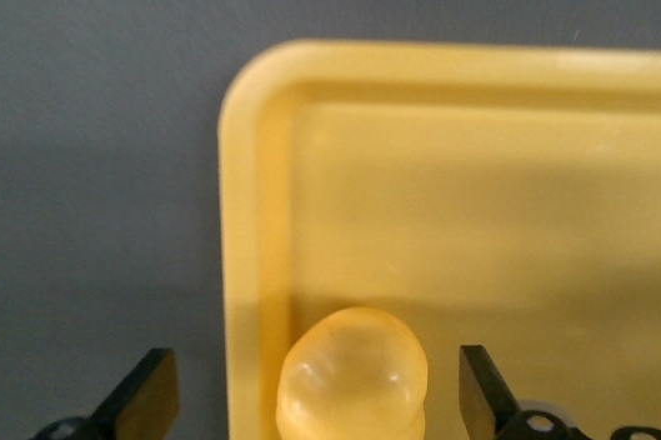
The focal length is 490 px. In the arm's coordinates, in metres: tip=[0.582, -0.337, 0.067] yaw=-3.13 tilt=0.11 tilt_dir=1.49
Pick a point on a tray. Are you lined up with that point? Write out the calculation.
Tray: at (509, 204)
Going straight down, the gripper lands at: (325, 327)
Offset right in the image ≈ 0.085 m
Offset up in the image ≈ 0.044 m
Image right, in the arm's axes = (cos(yaw), sin(yaw)) = (cos(-3.13), sin(-3.13)) = (-1.000, -0.012)
Image up, in the arm's axes = (-sin(yaw), cos(yaw)) = (0.012, -1.000)
Move = offset right · image right + offset up · image up = 0.085 · (-1.000, -0.012) + 0.044 · (0.012, -1.000) = (-0.084, -0.045) m
Goal = tip + move = (0.582, -0.337) + (-0.084, -0.045) = (0.498, -0.382) m
Length of the move = √((-0.084)² + (-0.045)²) = 0.095 m
Lined up (within 0.02 m)? 0.095 ≥ 0.02, so no
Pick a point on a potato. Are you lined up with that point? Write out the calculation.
Potato: at (349, 396)
Going straight down, the gripper lands at: (325, 327)
Offset right in the image ≈ 0.010 m
Offset up in the image ≈ -0.021 m
Image right, in the arm's axes = (cos(yaw), sin(yaw)) = (cos(-3.13), sin(-3.13)) = (-1.000, -0.012)
Image up, in the arm's axes = (-sin(yaw), cos(yaw)) = (0.012, -1.000)
Move = offset right · image right + offset up · image up = 0.010 · (-1.000, -0.012) + (-0.021) · (0.012, -1.000) = (-0.010, 0.021) m
Goal = tip + move = (0.582, -0.337) + (-0.010, 0.021) = (0.572, -0.316) m
Length of the move = √((-0.010)² + 0.021²) = 0.023 m
Lined up (within 0.02 m)? 0.023 ≥ 0.02, so no
